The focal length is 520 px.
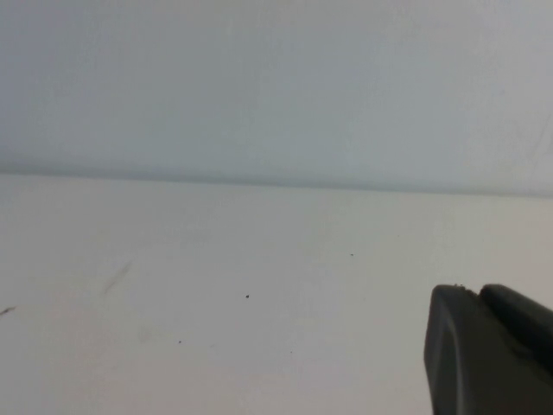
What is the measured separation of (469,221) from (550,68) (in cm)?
21.4

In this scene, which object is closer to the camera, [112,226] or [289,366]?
[289,366]

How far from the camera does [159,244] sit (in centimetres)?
55.4

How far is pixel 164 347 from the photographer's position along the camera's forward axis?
39.5 centimetres

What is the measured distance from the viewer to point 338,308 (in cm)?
44.1

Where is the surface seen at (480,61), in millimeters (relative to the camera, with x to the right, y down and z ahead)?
(248, -183, 629)

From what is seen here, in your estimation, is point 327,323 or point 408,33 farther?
point 408,33

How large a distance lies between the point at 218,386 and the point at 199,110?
39.8cm

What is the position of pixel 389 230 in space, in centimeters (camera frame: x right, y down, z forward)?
(12.9, 1.8, 58.3)

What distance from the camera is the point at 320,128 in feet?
2.199

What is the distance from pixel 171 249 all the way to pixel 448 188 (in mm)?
385

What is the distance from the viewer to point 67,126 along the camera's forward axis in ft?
2.225

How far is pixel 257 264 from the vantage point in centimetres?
51.1

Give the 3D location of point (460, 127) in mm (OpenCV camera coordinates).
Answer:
(240, -111, 671)

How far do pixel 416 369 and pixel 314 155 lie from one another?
37.1cm

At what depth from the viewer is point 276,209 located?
2.105 ft

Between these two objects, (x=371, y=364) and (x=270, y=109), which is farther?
(x=270, y=109)

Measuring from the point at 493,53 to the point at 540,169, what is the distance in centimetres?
17.3

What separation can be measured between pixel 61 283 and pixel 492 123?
538 millimetres

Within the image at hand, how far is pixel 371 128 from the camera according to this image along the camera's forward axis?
0.671 metres

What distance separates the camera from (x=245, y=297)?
457 mm
